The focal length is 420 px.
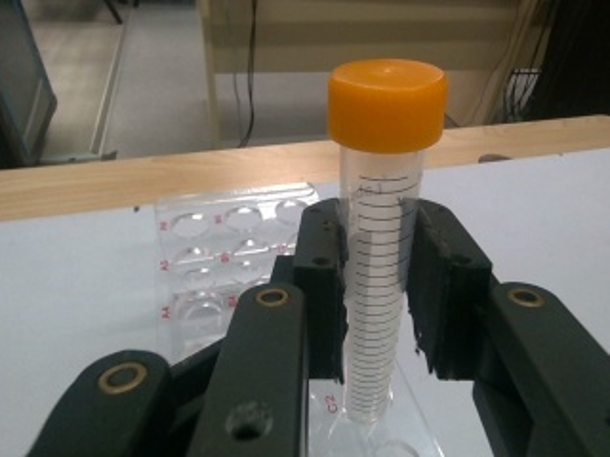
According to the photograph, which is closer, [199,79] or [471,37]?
[471,37]

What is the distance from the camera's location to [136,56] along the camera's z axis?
2.447 meters

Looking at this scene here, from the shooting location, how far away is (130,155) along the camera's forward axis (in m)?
1.635

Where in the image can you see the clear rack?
(212,248)

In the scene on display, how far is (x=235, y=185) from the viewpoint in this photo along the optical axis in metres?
0.369

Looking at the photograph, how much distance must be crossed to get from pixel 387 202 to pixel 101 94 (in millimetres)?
2287

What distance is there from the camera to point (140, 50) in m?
2.523

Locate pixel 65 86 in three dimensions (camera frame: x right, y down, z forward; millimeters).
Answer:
(-1157, -690, 2069)

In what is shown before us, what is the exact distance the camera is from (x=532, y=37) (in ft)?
4.920

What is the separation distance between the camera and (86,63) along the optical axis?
2.314 meters

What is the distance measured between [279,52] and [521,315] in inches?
57.90

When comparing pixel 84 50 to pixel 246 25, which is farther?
pixel 84 50

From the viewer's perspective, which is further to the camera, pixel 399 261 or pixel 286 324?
pixel 399 261

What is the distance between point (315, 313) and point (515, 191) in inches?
13.00

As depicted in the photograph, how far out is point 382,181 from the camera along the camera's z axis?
7.5cm

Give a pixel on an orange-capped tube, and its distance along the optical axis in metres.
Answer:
(382, 258), 0.085 metres

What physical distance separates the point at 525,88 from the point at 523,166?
4.843 ft

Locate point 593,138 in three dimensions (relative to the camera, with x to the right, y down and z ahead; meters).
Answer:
(0.351, -0.110, 0.480)

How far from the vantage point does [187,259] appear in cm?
17.6
